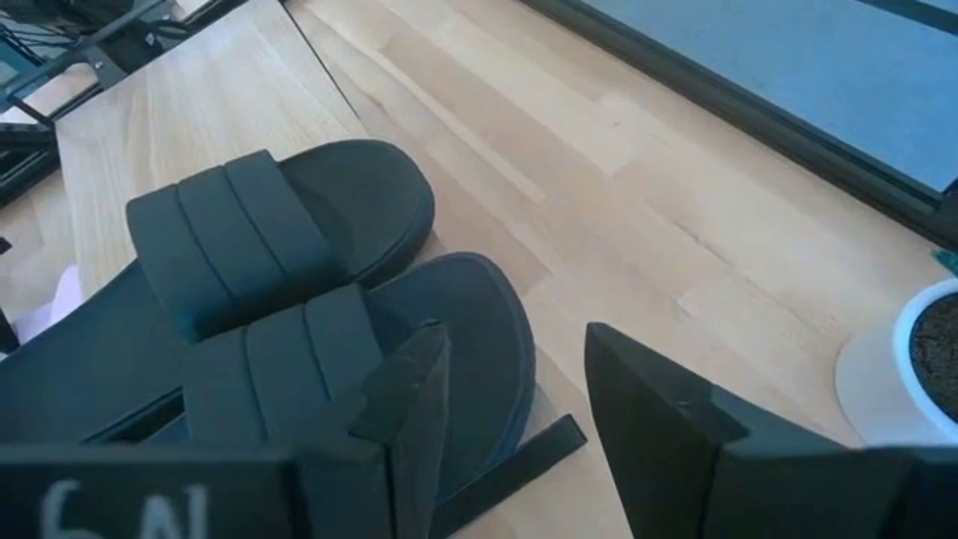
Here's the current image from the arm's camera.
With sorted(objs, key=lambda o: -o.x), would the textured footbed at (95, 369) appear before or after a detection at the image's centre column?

After.

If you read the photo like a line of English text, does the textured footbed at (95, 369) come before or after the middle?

Before.

